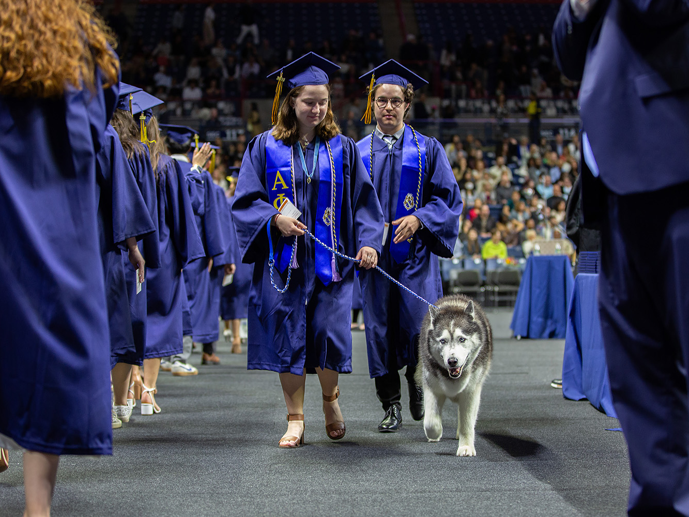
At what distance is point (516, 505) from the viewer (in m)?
2.67

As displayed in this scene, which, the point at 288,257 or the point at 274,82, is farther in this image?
the point at 274,82

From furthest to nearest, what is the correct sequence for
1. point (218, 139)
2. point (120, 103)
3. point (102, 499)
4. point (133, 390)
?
point (218, 139) → point (133, 390) → point (120, 103) → point (102, 499)

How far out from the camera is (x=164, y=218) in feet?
16.1

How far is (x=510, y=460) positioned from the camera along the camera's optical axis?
3440 mm

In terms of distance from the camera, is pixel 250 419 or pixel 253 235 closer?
pixel 253 235

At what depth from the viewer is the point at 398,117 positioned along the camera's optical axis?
446cm

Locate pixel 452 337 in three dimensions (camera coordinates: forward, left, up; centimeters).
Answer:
(381, -54, -40)

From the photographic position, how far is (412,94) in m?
4.59

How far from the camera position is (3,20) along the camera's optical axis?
2.02 meters

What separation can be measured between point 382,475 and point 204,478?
0.74 m

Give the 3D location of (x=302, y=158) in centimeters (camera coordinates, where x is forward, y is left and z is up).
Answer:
(392, 22, 51)

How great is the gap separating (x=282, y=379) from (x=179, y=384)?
2.90 m

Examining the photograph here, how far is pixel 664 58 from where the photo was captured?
177 cm

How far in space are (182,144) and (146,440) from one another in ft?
12.0

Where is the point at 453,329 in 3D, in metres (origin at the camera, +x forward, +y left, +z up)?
(3.84, -0.55, -0.36)

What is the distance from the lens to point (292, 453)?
3659 mm

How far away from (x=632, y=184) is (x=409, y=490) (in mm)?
1622

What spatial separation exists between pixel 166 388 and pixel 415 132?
3129 millimetres

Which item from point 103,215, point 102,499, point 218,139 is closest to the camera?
point 102,499

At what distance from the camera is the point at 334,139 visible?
4.01 metres

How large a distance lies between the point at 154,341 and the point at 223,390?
1.48 meters

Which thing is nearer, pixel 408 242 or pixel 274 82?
pixel 408 242
